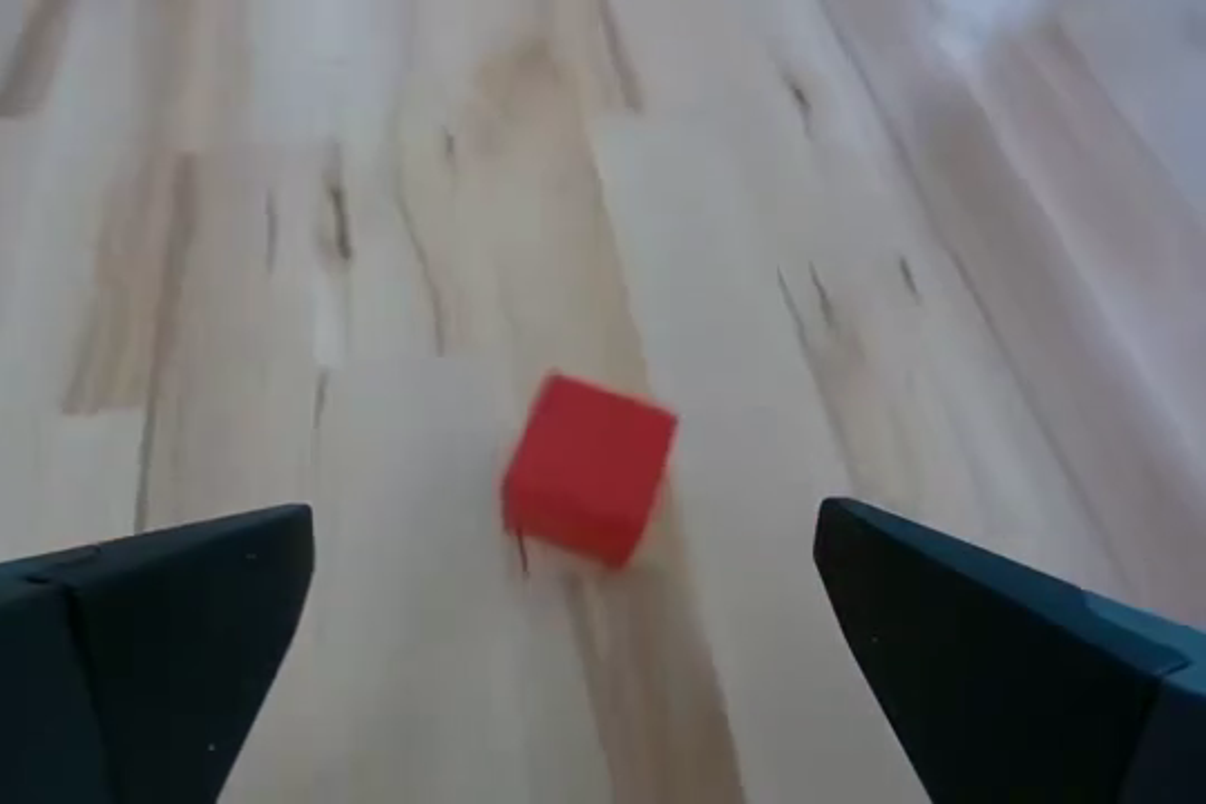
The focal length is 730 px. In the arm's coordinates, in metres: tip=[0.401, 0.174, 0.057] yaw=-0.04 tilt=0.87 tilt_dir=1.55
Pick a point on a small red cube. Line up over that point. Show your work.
Small red cube: at (590, 467)
Where the gripper would land: (550, 627)
Offset right in the image ≈ 0.008 m
Offset up in the image ≈ 0.028 m
Image right, in the arm's axes = (cos(yaw), sin(yaw)) = (cos(-0.04), sin(-0.04)) = (0.999, -0.040)
Image up, in the arm's axes = (-sin(yaw), cos(yaw)) = (0.040, 0.999)
Move = offset right * image right + offset up * image up = 0.008 * (0.999, -0.040) + 0.028 * (0.040, 0.999) = (0.009, 0.028) m
New position = tip + move = (0.401, 0.174) + (0.009, 0.028) = (0.410, 0.202) m
Length of the move = sqrt(0.009^2 + 0.028^2) = 0.029 m
Lined up before the move (within 0.02 m)? 0.029 >= 0.02, so no
